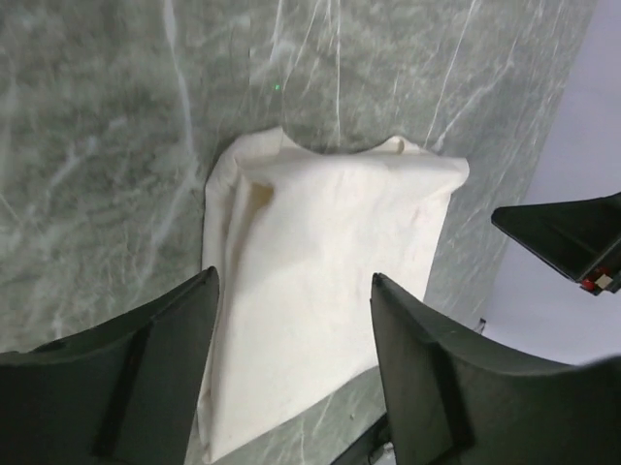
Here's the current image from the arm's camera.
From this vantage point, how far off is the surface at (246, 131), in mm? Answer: Approximately 215 mm.
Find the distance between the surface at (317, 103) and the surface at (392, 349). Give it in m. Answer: Approximately 0.177 m.
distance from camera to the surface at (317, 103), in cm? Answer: The depth is 24.3 cm.
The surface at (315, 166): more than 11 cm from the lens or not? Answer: Yep.
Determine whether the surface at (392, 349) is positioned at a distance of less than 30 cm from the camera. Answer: Yep.
